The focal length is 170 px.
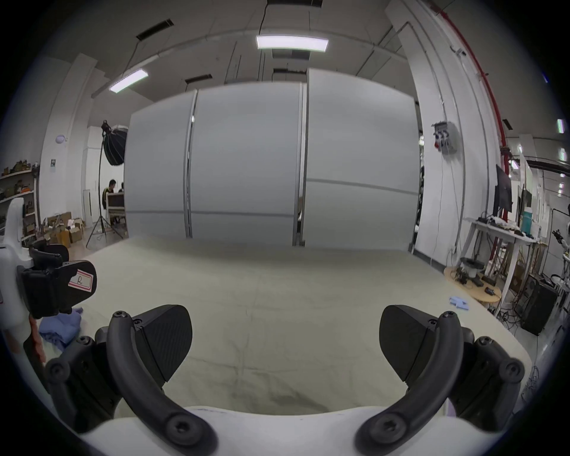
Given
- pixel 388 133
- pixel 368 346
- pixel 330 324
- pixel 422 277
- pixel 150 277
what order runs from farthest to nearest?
pixel 388 133, pixel 422 277, pixel 150 277, pixel 330 324, pixel 368 346

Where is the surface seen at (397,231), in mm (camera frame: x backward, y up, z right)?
(-1406, -28, 1086)

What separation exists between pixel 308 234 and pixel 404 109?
1.626m

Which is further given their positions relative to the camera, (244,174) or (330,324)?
(244,174)

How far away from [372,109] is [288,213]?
1.257 m

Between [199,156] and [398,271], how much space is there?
1.663 meters

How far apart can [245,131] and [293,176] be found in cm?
56.1

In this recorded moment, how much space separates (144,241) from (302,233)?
121.7 cm

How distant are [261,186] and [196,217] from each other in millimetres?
661

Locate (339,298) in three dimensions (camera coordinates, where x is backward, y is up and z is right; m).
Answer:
(-0.519, -0.234, 0.185)

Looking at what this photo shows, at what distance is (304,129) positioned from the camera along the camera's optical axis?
4.031 feet

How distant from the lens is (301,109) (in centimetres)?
118.8

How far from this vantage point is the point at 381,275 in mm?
666

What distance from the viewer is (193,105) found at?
115.0cm

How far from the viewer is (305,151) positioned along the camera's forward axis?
126.2 cm

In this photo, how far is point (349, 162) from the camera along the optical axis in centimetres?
126.8

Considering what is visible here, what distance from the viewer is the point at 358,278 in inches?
25.71

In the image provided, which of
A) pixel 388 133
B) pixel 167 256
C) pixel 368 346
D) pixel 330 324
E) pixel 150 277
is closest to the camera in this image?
pixel 368 346

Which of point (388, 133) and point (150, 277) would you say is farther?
point (388, 133)

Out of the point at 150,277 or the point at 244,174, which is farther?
the point at 244,174

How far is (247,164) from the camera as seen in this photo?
129.5 centimetres

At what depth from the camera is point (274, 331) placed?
1.241 feet

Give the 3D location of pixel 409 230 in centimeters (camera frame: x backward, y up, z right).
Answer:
(-140.9, -2.3, 126.5)
